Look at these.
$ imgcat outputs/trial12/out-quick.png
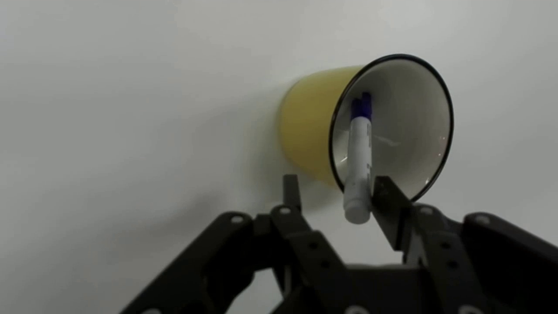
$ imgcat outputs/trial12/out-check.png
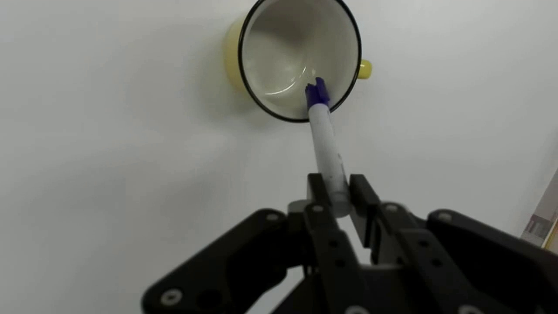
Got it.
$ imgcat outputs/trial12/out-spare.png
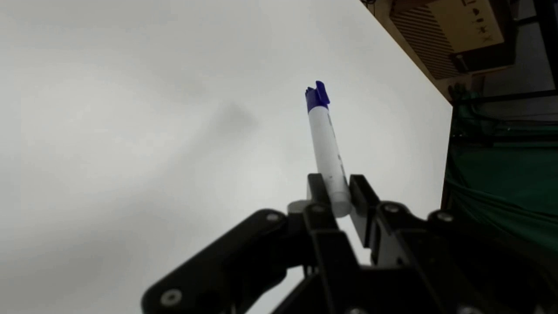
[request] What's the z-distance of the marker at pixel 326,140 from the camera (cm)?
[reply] The z-distance from the camera to the marker at pixel 326,140 is 18.7 cm.
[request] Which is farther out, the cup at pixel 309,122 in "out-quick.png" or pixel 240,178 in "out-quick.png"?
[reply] Of the cup at pixel 309,122 in "out-quick.png" and pixel 240,178 in "out-quick.png", the one farther from the camera is pixel 240,178 in "out-quick.png".
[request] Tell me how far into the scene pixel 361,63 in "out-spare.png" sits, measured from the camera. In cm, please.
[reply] The depth of pixel 361,63 in "out-spare.png" is 43.6 cm.
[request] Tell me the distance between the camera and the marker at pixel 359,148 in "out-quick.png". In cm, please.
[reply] The photo places the marker at pixel 359,148 in "out-quick.png" at a depth of 20.3 cm.
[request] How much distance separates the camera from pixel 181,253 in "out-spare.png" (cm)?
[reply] The distance between the lens and pixel 181,253 in "out-spare.png" is 25.9 cm.
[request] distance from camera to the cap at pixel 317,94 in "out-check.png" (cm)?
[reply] The cap at pixel 317,94 in "out-check.png" lies at roughly 23.0 cm from the camera.
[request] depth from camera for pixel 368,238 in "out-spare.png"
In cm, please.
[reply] The camera depth at pixel 368,238 in "out-spare.png" is 13.8 cm.
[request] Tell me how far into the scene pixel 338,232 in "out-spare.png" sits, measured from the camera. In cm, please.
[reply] Pixel 338,232 in "out-spare.png" appears at a camera distance of 10.4 cm.
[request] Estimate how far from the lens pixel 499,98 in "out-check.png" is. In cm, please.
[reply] Along the camera's viewing axis, pixel 499,98 in "out-check.png" is 41.8 cm out.
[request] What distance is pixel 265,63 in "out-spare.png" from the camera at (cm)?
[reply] The distance between the lens and pixel 265,63 in "out-spare.png" is 31.9 cm.
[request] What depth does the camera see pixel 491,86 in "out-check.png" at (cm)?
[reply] The estimated depth of pixel 491,86 in "out-check.png" from the camera is 40.7 cm.
